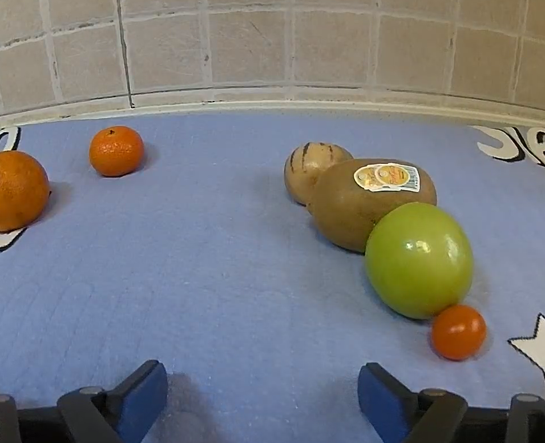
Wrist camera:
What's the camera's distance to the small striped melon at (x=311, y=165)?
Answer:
Approx. 250 millimeters.
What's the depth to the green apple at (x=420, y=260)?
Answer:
Approx. 167 millimeters.
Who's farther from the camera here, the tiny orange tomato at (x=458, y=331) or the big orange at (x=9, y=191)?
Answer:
The big orange.
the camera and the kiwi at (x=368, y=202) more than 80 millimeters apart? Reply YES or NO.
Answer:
YES.
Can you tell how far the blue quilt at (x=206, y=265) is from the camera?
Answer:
Approx. 212 millimeters.
